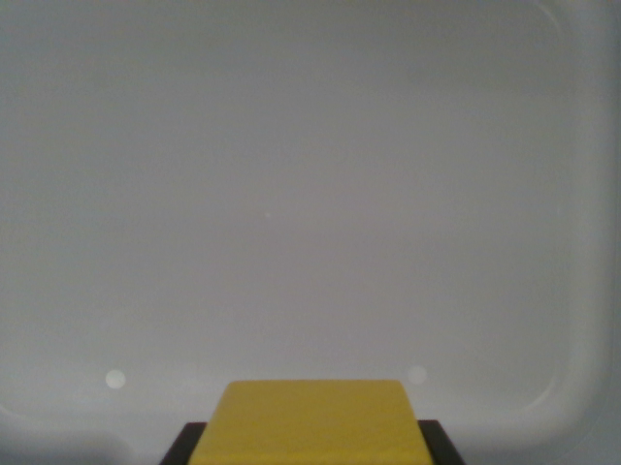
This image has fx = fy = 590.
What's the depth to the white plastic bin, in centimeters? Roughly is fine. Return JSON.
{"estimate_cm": 48}
